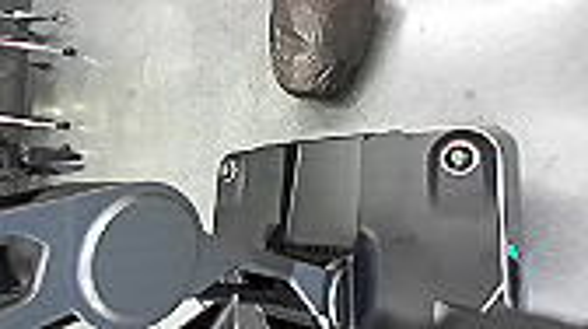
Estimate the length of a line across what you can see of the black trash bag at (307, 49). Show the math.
True size ≈ 24.9 cm
Edge pixels: (271, 49), (365, 49)
Size in pixels = 365 - 271 = 94 px
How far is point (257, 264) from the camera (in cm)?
40.8
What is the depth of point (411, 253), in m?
0.528
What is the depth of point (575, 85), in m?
0.648
